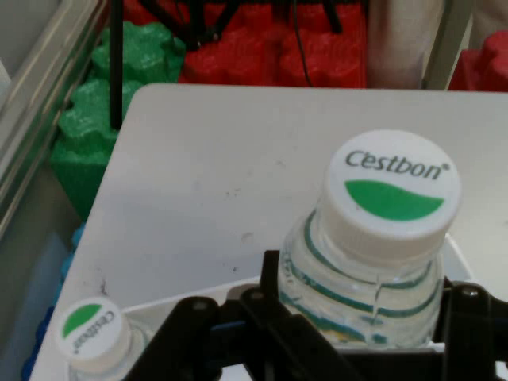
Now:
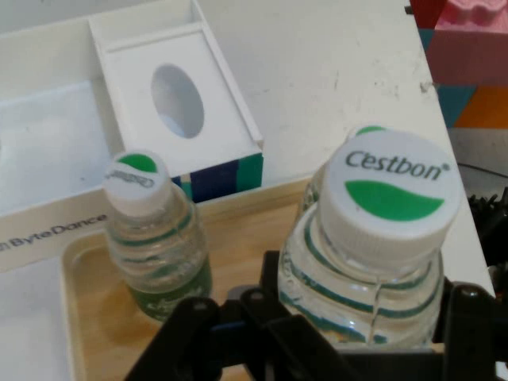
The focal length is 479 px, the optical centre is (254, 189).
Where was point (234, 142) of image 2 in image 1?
out of view
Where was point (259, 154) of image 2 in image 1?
out of view
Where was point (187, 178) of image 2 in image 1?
out of view
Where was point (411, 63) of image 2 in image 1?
out of view
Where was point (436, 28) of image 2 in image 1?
out of view
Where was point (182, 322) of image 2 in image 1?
on the gripper
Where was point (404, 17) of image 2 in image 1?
out of view
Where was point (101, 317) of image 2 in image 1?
out of view
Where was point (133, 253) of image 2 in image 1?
out of view
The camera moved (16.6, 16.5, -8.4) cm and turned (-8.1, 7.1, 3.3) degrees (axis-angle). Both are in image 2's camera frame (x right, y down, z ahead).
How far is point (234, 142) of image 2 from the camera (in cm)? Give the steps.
Match in image 1: out of view, so can't triangulate
Estimated depth ≈ 39.3 cm
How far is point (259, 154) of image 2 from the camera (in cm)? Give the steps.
Match in image 1: out of view, so can't triangulate
Estimated depth ≈ 39.2 cm
